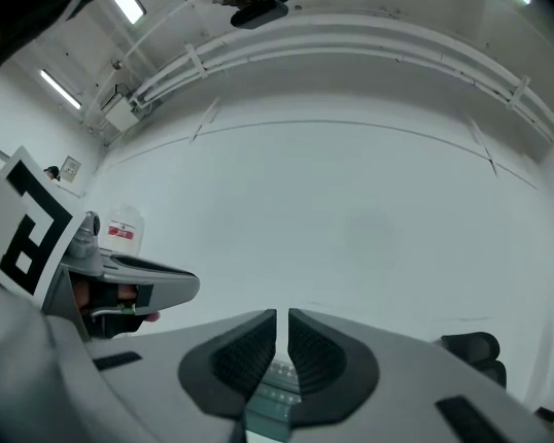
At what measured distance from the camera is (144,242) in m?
0.974

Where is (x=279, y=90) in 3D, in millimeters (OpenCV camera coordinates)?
(18, -1290, 1286)

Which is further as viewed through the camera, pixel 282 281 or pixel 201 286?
pixel 201 286

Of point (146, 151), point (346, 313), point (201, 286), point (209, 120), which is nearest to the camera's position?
point (346, 313)

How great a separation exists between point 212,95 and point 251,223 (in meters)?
1.966

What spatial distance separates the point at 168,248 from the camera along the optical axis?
0.886 metres

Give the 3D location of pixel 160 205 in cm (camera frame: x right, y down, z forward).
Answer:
(-92.0, -13.7, 106.6)

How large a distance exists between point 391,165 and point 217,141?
48.73 inches

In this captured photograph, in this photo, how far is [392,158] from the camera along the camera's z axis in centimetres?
73.9

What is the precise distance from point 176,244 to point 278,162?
811 millimetres

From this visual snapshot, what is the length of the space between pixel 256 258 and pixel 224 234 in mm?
232

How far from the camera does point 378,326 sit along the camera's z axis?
47.6 centimetres

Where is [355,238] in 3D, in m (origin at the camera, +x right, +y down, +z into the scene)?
(0.348, 0.072, 0.637)

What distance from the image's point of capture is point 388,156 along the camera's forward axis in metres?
0.750

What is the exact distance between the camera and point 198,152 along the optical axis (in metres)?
1.173

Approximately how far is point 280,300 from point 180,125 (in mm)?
2080

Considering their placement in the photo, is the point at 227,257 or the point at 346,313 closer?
the point at 346,313

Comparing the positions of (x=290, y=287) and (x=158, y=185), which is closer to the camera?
(x=290, y=287)

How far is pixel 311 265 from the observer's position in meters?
0.643

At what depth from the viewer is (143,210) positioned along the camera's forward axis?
3.652ft

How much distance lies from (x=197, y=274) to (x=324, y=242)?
684 mm

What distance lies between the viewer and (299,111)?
1.065 m

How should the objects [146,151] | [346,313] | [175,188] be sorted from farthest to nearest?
[146,151] → [175,188] → [346,313]
